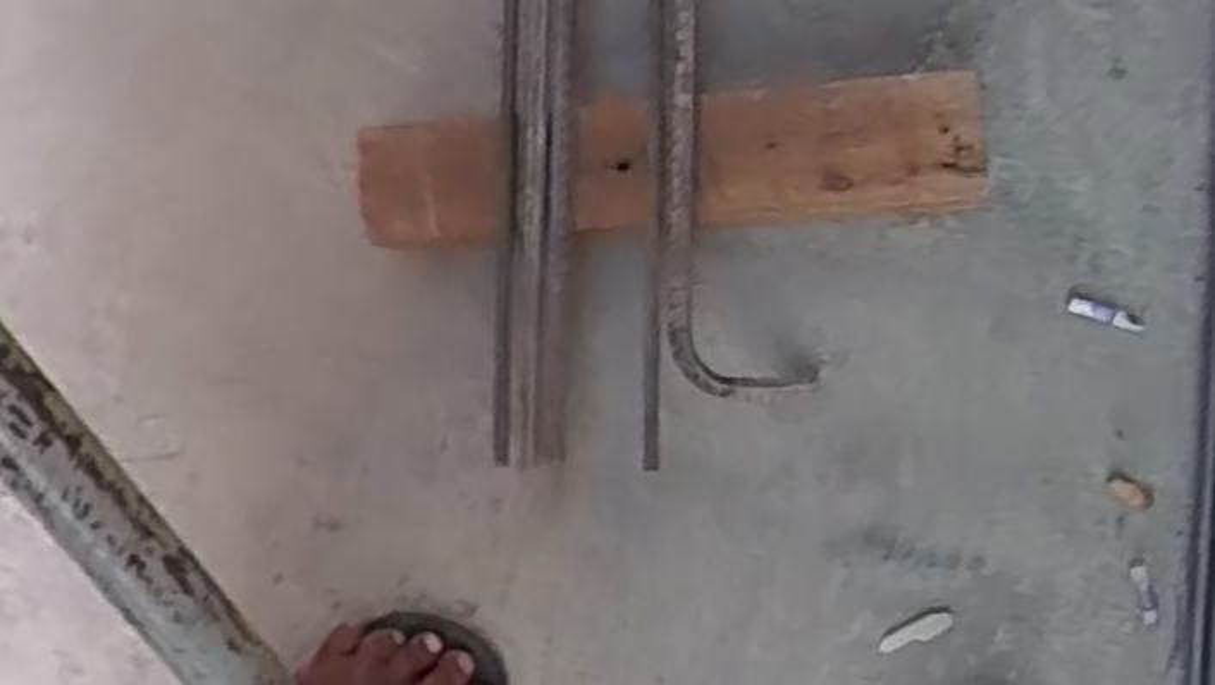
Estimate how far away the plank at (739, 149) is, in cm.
70.7
